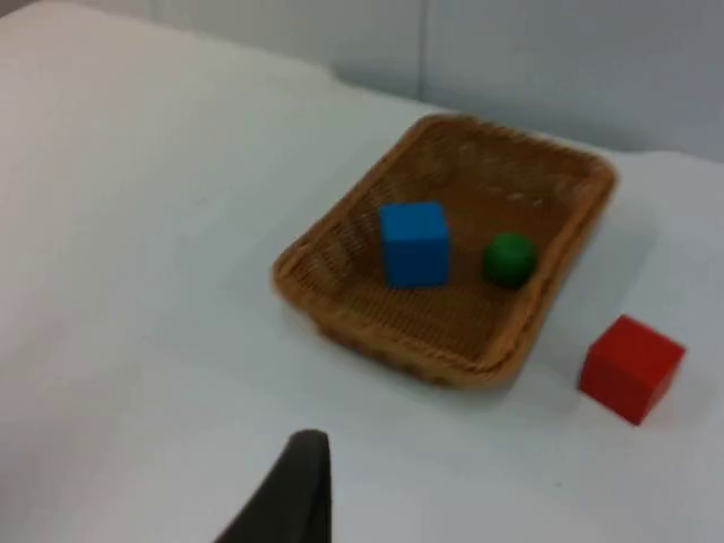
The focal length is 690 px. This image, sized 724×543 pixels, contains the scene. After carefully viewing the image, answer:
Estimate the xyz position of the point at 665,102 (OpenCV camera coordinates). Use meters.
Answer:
(0.309, -0.192, 0.706)

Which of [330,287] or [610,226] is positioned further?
[610,226]

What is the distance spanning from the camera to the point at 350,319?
47.3cm

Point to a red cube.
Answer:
[630, 369]

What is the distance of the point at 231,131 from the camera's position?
0.767 m

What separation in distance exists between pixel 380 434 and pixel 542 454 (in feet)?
0.363

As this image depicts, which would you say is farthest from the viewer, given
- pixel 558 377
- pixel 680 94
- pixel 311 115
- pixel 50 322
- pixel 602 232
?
pixel 311 115

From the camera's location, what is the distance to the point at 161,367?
52.7cm

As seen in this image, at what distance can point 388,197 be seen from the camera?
0.613 metres

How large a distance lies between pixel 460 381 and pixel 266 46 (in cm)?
62.3

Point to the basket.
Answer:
(327, 298)

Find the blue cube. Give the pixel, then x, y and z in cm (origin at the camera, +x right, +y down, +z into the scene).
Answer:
(414, 242), at (4.2, -3.8, 53.0)

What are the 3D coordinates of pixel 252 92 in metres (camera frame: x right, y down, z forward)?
(-0.129, -0.239, 0.830)

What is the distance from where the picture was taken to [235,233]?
2.102ft

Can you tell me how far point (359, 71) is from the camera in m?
0.863

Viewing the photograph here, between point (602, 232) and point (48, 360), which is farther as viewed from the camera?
point (602, 232)

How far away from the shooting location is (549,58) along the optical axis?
28.93 inches

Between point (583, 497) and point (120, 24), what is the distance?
86.4cm

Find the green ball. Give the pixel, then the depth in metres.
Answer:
(509, 258), 0.549 metres

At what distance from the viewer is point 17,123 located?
2.545 feet

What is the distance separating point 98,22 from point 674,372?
2.867ft
